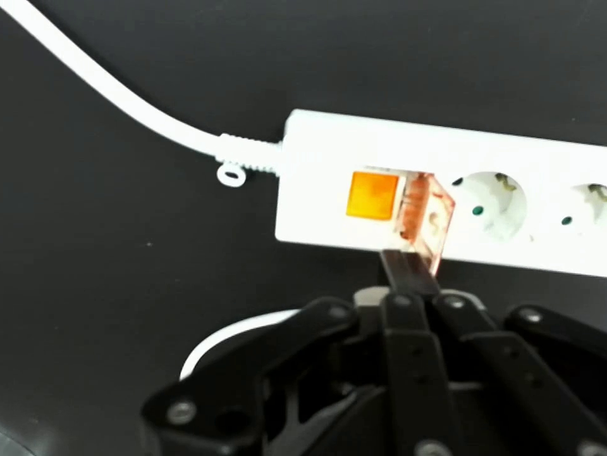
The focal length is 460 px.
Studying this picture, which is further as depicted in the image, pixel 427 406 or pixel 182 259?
pixel 182 259

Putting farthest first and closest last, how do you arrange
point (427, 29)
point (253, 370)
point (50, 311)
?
1. point (50, 311)
2. point (427, 29)
3. point (253, 370)

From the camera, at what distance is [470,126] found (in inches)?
8.46

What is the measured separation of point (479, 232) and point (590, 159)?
0.056 meters

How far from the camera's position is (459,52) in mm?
199

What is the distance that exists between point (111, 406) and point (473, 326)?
288 millimetres

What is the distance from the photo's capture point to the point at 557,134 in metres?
0.214

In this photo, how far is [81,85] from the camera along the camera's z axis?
0.215m

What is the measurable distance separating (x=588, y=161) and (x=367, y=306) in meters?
0.133

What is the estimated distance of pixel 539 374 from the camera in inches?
3.50

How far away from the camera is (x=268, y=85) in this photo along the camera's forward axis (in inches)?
8.29

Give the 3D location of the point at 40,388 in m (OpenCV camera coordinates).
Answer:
(-0.175, 0.107, 0.315)

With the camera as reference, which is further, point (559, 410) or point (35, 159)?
point (35, 159)

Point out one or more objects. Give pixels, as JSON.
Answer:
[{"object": "clear reddish cover", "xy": [436, 218]}]

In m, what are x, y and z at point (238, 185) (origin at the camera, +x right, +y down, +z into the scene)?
(-0.031, -0.020, 0.219)

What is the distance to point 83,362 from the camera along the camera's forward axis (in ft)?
0.987

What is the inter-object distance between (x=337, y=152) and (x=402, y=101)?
0.149 feet

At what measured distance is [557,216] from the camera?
20.6 centimetres
